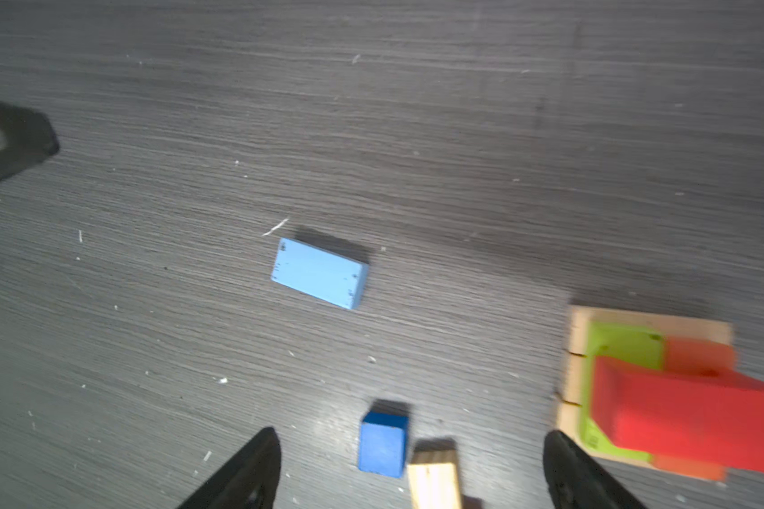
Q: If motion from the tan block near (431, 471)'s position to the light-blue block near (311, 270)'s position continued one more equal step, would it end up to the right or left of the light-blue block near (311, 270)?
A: Left.
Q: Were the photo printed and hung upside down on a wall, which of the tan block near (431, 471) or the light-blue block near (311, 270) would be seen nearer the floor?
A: The light-blue block.
